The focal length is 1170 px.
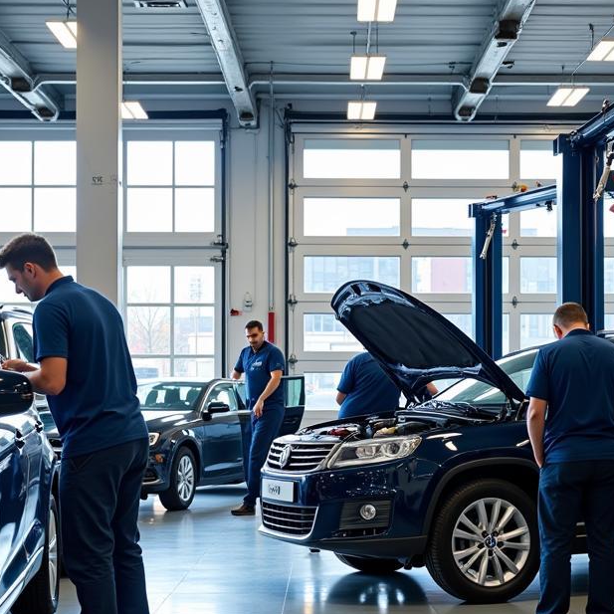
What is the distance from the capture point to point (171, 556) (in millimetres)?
8933

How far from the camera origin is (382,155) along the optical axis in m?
20.4

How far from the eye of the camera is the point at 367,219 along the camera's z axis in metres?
20.2

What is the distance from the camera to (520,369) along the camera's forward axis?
815cm

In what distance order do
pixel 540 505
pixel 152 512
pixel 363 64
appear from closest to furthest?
pixel 540 505 → pixel 152 512 → pixel 363 64

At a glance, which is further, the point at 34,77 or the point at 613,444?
the point at 34,77

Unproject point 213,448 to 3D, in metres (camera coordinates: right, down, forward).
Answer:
(-1.01, 1.53, 12.78)

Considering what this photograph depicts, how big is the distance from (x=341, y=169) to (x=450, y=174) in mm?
1886

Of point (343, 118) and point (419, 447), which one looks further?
point (343, 118)

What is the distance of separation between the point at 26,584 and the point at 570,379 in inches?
111

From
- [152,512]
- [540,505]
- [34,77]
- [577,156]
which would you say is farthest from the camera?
[34,77]

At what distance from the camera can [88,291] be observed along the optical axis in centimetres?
509

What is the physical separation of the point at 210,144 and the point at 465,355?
14.3 m

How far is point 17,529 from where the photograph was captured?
5.05 meters

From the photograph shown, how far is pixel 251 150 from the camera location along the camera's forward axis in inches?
810

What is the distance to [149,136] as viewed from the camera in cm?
2071

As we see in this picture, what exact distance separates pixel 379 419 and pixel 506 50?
32.8 ft

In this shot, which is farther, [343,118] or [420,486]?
[343,118]

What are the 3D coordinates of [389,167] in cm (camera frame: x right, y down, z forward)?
(143, -241, 2030)

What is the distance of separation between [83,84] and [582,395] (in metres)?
4.76

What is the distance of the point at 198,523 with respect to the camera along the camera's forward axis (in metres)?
11.0

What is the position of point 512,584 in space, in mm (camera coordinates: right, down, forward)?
(1226, 1654, 6893)

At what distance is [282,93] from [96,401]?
1608 cm
